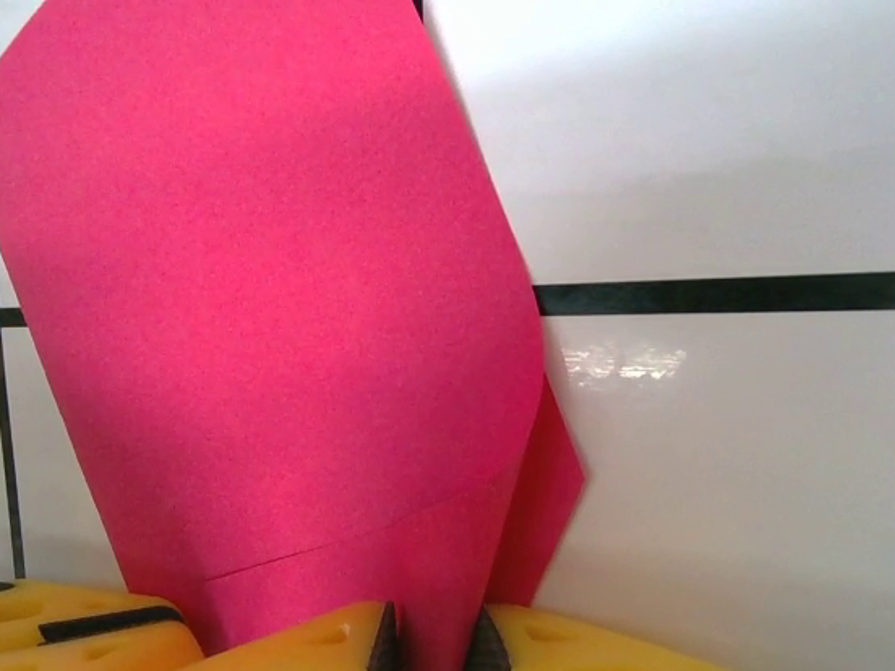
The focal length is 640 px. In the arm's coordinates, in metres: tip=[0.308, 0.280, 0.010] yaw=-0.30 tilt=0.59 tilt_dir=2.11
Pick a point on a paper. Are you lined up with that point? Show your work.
Paper: at (261, 258)
Spot straight below the gripper: (440, 632)
Offset right in the image ≈ -0.029 m
Offset up in the image ≈ 0.055 m
Image right, in the arm's axes = (cos(yaw), sin(yaw)) = (cos(-0.30), sin(-0.30)) = (0.955, -0.296)
Image up, in the arm's axes = (-sin(yaw), cos(yaw)) = (0.296, 0.955)
Move = offset right × image right + offset up × image up = -0.029 × (0.955, -0.296) + 0.055 × (0.296, 0.955) = (-0.011, 0.061) m
New position = tip + move = (0.308, 0.280) + (-0.011, 0.061) = (0.297, 0.341) m
Length of the move = √((-0.011)² + 0.061²) = 0.062 m
Lined up (within 0.02 m)? 0.062 ≥ 0.02, so no
